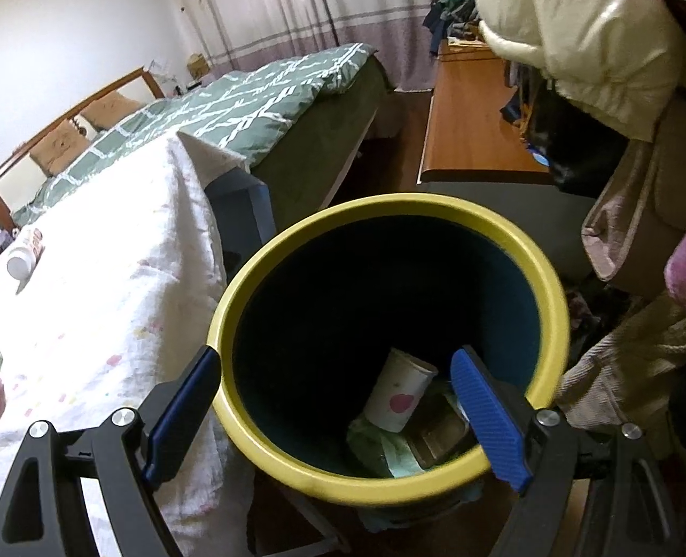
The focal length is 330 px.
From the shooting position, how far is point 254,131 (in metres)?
0.844

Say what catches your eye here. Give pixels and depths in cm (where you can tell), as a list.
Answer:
- wooden desk [472,127]: 60.3 cm
- tablecloth [124,299]: 18.7 cm
- yellow-rimmed bin [520,256]: 20.1 cm
- white bottle [25,253]
- paper cup [400,389]: 33.3 cm

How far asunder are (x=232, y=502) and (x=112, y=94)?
9.992 ft

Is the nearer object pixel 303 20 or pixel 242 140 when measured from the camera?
pixel 242 140

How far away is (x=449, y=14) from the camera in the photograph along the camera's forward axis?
4.568 ft

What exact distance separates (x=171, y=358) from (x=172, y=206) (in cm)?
16.8

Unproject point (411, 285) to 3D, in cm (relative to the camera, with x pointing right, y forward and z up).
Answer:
(6.4, 30.6, -0.7)

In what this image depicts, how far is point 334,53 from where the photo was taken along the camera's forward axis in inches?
63.18

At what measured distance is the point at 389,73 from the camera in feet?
7.804

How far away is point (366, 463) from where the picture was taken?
0.320 metres

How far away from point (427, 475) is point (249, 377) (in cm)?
14.6

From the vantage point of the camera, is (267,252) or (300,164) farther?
(300,164)

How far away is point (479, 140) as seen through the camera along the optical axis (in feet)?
1.833

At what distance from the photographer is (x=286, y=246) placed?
0.270 m

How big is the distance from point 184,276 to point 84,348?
101mm

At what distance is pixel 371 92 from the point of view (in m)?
1.585

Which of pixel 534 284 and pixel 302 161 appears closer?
pixel 534 284

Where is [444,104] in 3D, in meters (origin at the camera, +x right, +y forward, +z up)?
(0.264, 0.731, 0.444)
